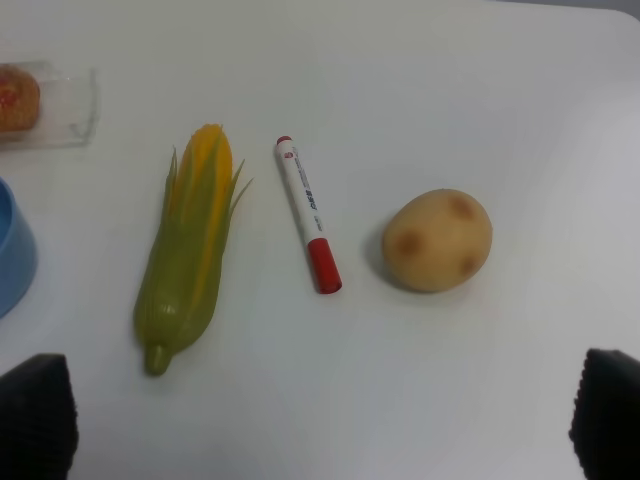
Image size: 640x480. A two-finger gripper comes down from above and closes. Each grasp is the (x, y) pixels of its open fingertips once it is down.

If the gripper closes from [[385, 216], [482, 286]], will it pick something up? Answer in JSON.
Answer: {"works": true}

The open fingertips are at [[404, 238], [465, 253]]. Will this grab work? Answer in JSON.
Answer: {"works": false, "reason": "too_narrow"}

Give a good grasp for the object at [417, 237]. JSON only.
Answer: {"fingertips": [[371, 227], [501, 264]]}

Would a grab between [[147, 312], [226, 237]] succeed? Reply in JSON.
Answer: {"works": false, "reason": "too_narrow"}

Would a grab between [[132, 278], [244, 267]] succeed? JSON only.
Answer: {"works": true}

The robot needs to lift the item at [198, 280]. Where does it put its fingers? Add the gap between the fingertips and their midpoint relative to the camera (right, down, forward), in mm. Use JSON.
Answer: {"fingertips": [[150, 238], [241, 245]], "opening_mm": 65, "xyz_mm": [-87, -2, 426]}

